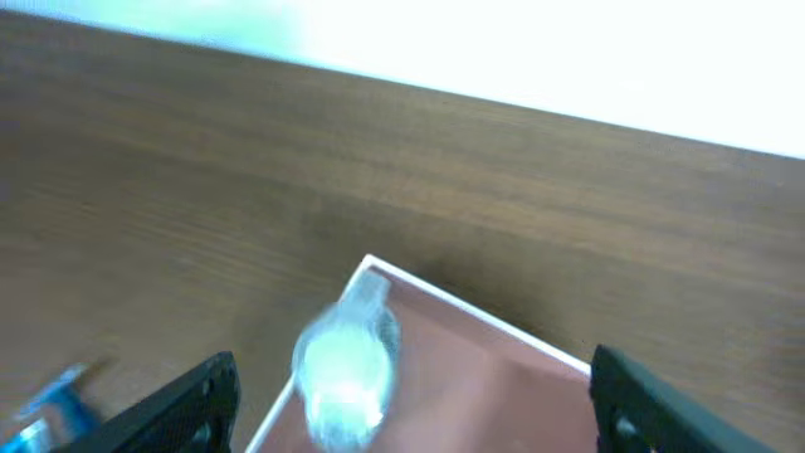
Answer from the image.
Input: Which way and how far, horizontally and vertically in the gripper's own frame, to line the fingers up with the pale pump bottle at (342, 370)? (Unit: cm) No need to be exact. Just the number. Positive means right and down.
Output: [-2, 5]
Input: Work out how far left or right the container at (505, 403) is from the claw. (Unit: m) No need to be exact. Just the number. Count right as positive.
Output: 0.08
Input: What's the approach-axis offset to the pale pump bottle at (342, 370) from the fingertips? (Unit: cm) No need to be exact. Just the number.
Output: 5
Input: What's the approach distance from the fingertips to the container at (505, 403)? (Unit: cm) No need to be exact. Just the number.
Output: 15
